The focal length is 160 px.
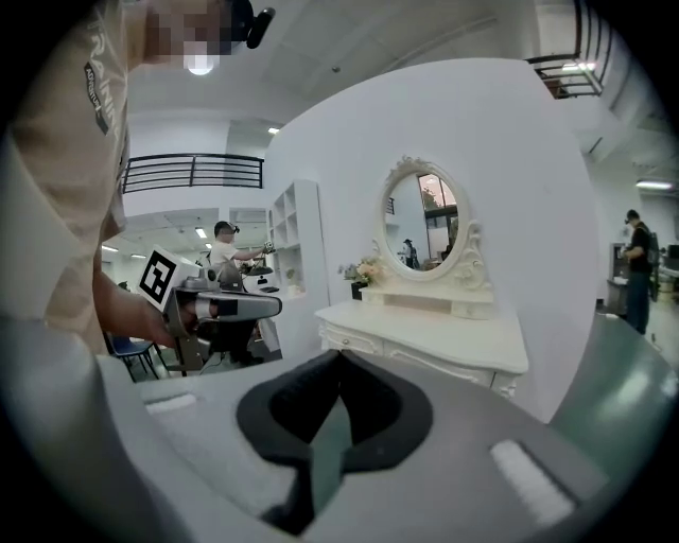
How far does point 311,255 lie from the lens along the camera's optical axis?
1.577 meters

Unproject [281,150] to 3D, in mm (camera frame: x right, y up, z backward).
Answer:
(-1037, 2166, -2378)

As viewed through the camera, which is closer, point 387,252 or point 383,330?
point 383,330

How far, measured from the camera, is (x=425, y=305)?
814 mm

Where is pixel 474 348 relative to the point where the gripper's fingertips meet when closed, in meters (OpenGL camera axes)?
(0.436, -0.194, -0.281)

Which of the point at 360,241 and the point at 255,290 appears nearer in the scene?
the point at 360,241

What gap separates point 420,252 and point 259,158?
14.280ft

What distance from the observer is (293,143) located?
79.35 inches

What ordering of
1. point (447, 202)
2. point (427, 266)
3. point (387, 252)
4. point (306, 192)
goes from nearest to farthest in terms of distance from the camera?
point (447, 202), point (427, 266), point (387, 252), point (306, 192)

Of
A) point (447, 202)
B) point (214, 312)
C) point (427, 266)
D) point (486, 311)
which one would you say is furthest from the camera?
point (427, 266)

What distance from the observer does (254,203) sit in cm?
317.4

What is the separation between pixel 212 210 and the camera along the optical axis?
2700mm

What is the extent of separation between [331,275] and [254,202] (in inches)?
113.77

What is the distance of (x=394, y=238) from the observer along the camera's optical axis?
3.285 feet

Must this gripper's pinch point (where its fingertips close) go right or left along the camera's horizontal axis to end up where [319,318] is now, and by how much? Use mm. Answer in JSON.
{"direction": "left", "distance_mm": 110}

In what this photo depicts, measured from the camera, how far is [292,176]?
210.0 centimetres

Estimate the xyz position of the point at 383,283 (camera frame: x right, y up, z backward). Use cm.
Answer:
(30.1, -8.9, -106.8)

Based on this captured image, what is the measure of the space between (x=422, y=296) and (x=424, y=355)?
1.176 ft

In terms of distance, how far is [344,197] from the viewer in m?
1.315

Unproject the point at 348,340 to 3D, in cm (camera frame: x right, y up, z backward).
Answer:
(4.5, -35.3, -76.2)

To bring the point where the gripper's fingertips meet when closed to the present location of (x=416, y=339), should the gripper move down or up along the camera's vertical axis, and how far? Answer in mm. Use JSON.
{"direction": "down", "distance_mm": 197}

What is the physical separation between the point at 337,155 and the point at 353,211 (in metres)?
0.615

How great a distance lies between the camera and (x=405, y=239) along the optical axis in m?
0.939

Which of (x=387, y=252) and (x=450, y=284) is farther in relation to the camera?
(x=387, y=252)

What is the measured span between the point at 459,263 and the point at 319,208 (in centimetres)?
139.7

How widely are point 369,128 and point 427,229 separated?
91.2 cm

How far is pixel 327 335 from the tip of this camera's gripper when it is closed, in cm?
84.2
